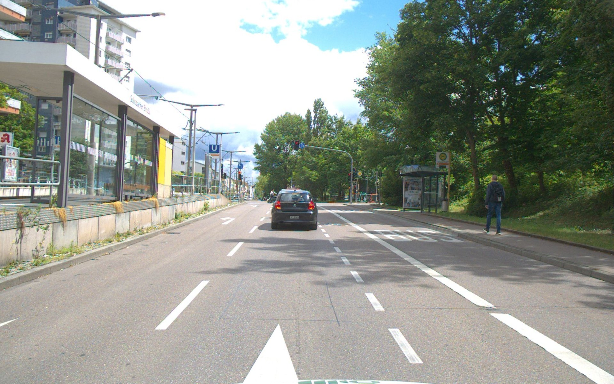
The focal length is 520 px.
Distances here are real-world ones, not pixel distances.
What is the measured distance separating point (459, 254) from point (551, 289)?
14.3ft

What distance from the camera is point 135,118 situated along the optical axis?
16.3 metres

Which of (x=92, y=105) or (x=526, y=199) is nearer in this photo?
(x=92, y=105)

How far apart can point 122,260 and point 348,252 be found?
5151 millimetres

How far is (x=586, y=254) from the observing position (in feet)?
38.9

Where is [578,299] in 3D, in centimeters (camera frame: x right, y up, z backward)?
(388, -153, -751)

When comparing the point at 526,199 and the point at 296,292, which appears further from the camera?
the point at 526,199

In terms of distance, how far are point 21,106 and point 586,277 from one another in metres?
50.7

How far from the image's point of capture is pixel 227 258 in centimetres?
1125

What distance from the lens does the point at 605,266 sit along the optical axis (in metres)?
9.91

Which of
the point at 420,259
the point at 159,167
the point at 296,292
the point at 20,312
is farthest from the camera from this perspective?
the point at 159,167

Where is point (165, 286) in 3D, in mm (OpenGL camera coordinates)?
(-2233, -1416, -7876)

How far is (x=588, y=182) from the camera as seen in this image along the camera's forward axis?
88.8 feet

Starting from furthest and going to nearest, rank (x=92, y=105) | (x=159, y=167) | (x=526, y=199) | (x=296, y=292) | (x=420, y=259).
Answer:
(x=526, y=199) → (x=159, y=167) → (x=92, y=105) → (x=420, y=259) → (x=296, y=292)

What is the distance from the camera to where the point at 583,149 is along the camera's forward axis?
20894mm

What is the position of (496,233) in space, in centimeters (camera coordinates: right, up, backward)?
(612, -142, -1715)

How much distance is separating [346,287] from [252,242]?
6.81m

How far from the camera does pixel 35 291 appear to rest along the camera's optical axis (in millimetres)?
7395

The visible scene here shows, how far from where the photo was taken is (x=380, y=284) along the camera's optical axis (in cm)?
837

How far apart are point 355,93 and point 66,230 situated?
3011 centimetres

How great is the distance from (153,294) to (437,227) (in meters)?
14.7

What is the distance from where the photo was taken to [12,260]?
8522mm

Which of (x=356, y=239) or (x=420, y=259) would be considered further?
(x=356, y=239)
